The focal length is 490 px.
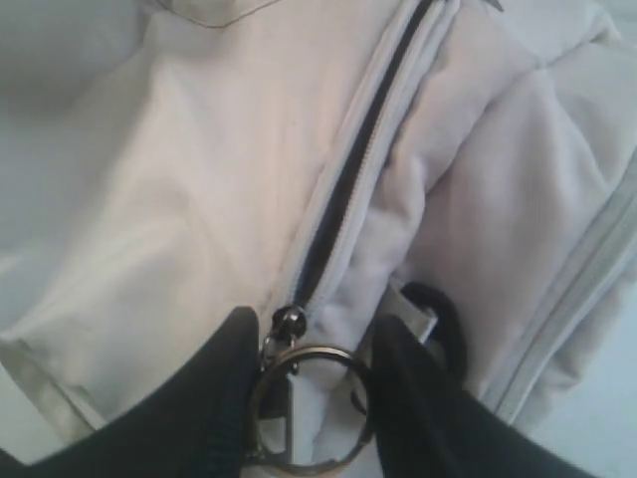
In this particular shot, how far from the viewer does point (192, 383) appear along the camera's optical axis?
8.0cm

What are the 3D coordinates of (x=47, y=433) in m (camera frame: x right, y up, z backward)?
(-0.212, -0.169, -0.388)

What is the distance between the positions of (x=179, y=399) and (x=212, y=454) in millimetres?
15

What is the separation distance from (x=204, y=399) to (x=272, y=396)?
0.03 meters

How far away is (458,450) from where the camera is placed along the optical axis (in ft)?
0.22

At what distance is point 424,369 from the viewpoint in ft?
0.29

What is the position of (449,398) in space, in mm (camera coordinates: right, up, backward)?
(21, -29, -79)

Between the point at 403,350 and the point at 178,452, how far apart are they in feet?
0.15

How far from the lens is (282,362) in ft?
0.34

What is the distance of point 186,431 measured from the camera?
0.220 ft

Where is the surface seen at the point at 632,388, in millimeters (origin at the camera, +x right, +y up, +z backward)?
(193, -104, -303)

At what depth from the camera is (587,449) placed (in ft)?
0.98

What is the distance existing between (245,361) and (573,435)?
0.29m

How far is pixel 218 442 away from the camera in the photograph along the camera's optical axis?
0.07m

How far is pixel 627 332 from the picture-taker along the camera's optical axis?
0.32 meters

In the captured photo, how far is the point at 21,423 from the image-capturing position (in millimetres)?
395
